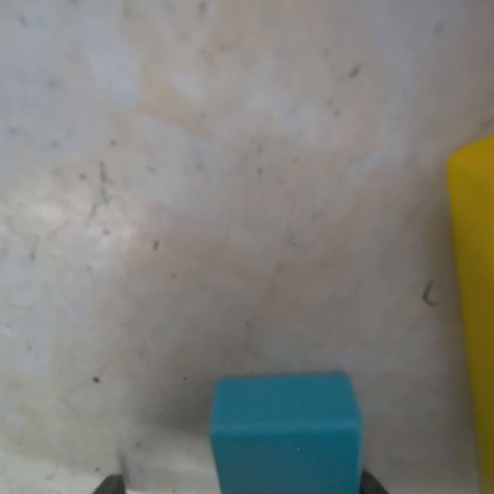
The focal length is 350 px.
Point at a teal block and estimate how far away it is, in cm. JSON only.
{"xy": [286, 424], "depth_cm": 6.4}
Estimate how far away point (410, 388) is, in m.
0.073
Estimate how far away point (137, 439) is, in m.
0.086
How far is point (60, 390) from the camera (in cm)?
7.9
